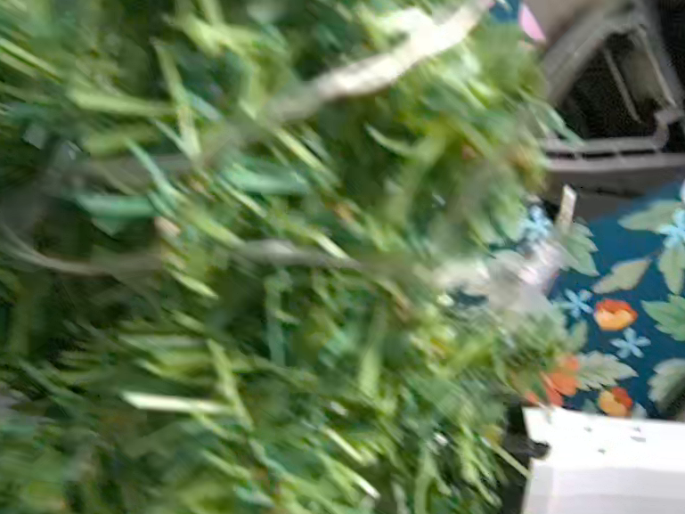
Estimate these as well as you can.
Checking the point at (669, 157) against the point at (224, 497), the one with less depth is the point at (224, 497).
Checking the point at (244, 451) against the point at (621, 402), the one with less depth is the point at (244, 451).
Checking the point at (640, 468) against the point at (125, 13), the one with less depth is the point at (125, 13).
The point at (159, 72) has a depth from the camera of 4.5 inches.
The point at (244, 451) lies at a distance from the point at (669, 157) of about 7.5 inches.
